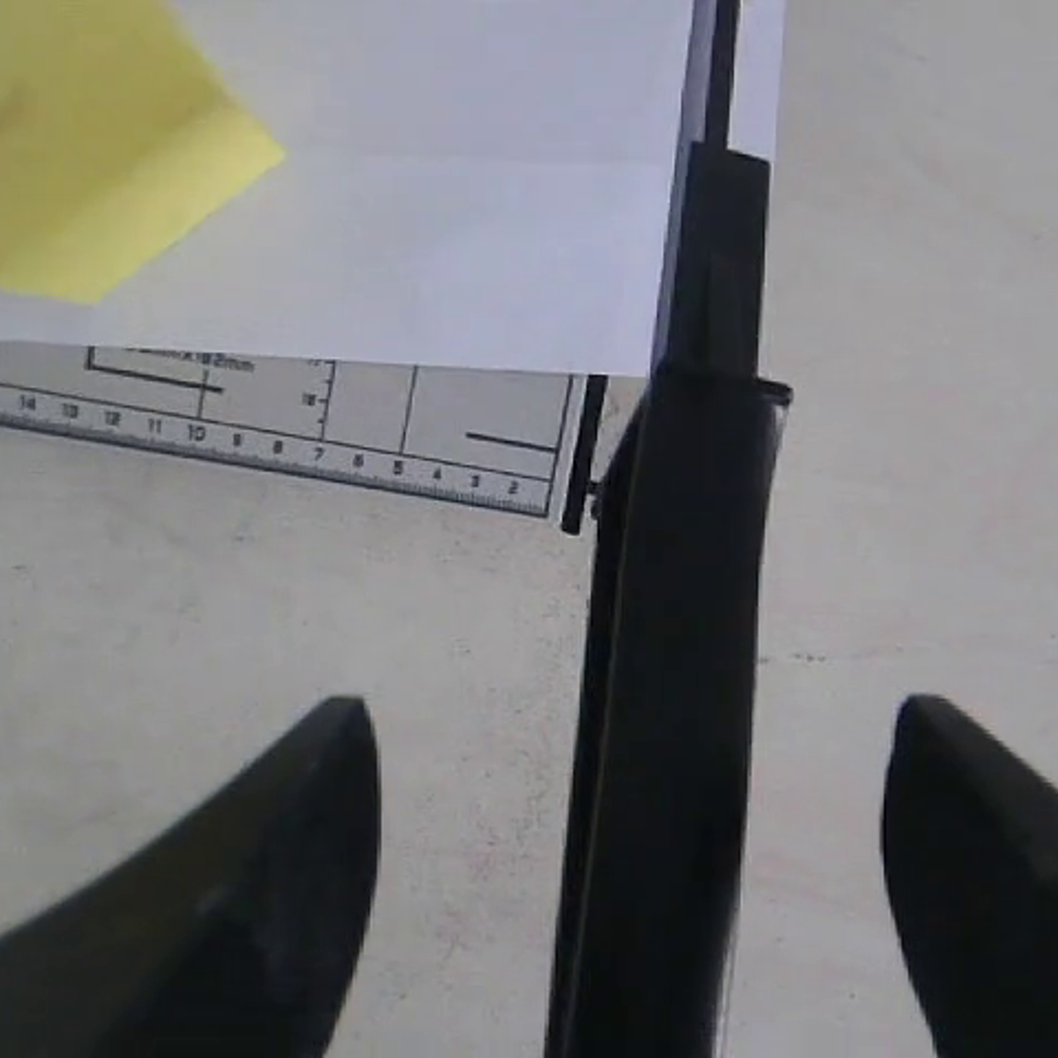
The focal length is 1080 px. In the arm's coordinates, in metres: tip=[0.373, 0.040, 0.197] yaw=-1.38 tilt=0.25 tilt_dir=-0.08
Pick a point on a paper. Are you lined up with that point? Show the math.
Paper: at (95, 137)
Going straight down, the gripper lands at: (637, 769)
Error right in the picture ≈ -0.097 m
Error up in the picture ≈ 0.085 m
Picture right, in the arm's axes = (cos(yaw), sin(yaw)) = (cos(-1.38), sin(-1.38)) = (0.190, -0.982)
Picture up, in the arm's axes = (-sin(yaw), cos(yaw)) = (0.982, 0.190)
Move = error right × picture right + error up × picture up = -0.097 × (0.190, -0.982) + 0.085 × (0.982, 0.190) = (0.065, 0.111) m
Goal = tip + move = (0.373, 0.040) + (0.065, 0.111) = (0.438, 0.151) m
Distance to move = √(0.065² + 0.111²) = 0.129 m
Lined up (within 0.02 m)? 0.129 ≥ 0.02, so no
